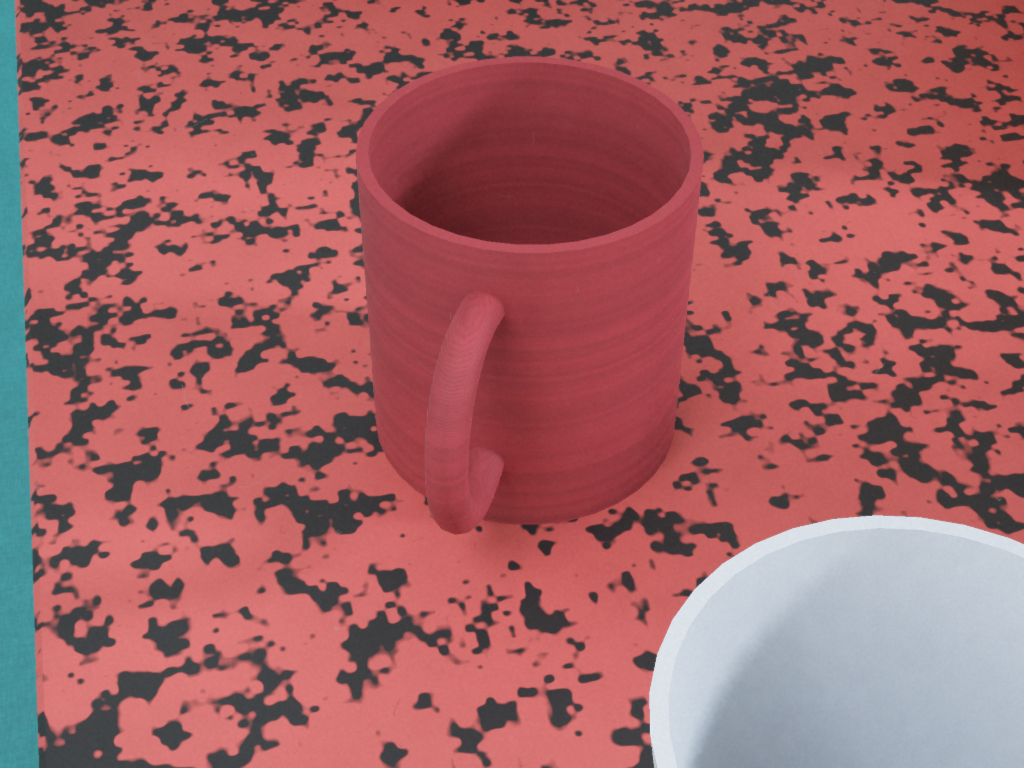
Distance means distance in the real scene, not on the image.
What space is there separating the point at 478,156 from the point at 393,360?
6.7 cm

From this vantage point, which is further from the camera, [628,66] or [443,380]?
[628,66]

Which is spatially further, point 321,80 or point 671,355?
point 321,80

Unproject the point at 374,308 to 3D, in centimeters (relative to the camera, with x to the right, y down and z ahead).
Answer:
(-3.4, -1.9, 38.1)

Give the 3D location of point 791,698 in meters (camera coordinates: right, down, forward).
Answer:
(0.053, 0.060, 0.289)

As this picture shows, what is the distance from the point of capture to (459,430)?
1.090 ft

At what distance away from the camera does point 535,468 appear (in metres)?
0.384

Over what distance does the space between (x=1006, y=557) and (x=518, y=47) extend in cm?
35.8

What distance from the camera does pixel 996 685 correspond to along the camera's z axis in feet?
0.918

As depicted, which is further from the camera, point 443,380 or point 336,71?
point 336,71

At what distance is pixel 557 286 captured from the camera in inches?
13.57

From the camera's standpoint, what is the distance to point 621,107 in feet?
1.300

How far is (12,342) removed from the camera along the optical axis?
157.3 centimetres

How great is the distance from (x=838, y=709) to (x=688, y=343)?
175mm

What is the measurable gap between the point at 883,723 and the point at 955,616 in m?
0.031

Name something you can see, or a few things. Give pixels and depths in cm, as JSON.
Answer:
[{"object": "mug", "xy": [537, 306], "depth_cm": 34.8}]

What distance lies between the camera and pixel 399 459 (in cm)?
40.6

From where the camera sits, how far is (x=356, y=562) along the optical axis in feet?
1.274
